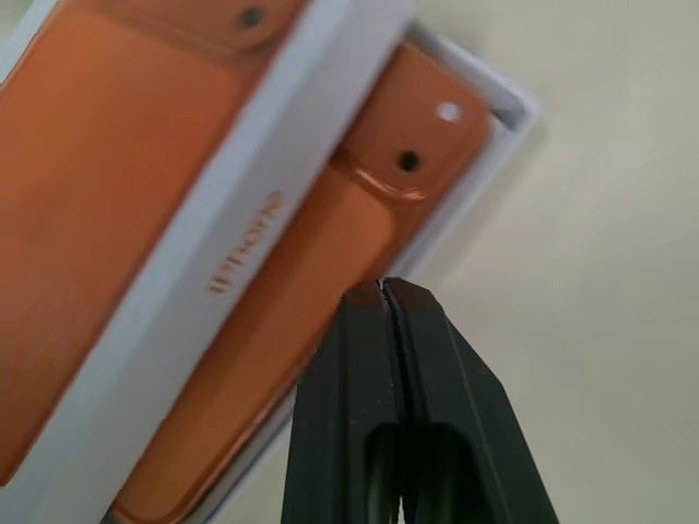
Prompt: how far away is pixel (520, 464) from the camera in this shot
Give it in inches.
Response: Roughly 2.1 in

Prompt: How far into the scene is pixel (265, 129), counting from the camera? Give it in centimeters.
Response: Roughly 7.9 cm

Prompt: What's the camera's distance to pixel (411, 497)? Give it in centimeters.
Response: Roughly 6.3 cm

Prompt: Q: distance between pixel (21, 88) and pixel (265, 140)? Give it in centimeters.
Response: Roughly 7.0 cm

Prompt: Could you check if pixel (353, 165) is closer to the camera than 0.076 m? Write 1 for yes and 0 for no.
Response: 0

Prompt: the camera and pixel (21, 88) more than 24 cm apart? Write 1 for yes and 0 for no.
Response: 0

